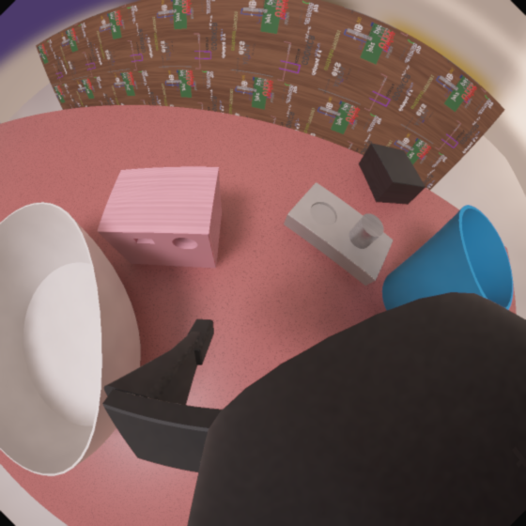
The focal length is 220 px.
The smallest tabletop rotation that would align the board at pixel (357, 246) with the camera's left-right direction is 37 deg.
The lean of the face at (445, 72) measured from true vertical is 0 deg.
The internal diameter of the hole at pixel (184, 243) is 2 centimeters.
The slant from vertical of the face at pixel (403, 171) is 90 deg.
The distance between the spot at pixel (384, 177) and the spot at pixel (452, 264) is 15 centimeters.
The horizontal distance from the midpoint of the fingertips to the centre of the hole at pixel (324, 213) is 11 centimeters.
